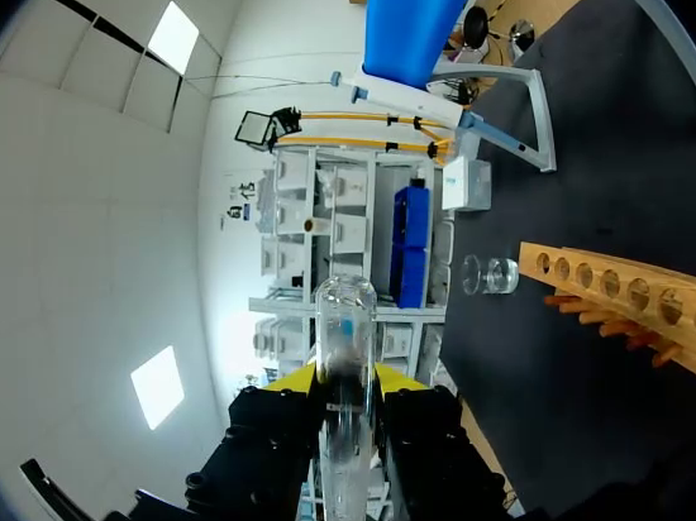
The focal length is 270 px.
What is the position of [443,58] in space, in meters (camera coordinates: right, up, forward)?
(0.933, 1.991, 1.943)

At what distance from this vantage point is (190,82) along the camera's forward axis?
179.8 cm

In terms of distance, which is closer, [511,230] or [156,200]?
[511,230]

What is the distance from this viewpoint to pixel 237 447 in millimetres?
68

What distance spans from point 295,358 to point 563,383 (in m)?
2.038

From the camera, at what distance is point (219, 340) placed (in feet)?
8.361

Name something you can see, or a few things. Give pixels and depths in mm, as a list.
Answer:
- tube [344,402]: 104 mm

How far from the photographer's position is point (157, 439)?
151.8 centimetres

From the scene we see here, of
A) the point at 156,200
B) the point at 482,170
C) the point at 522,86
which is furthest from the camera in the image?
the point at 156,200

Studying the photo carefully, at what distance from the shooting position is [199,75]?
6.194 ft

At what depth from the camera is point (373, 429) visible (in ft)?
0.351

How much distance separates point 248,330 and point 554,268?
270.3 centimetres

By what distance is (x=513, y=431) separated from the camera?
30.1cm

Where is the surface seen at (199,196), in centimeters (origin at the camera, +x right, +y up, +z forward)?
(-150.0, 65.8, 235.2)

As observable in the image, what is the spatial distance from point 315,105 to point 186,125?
4.095 ft

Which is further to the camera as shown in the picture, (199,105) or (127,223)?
(199,105)

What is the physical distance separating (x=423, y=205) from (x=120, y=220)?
84.11 inches

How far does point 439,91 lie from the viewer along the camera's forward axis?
6.950ft
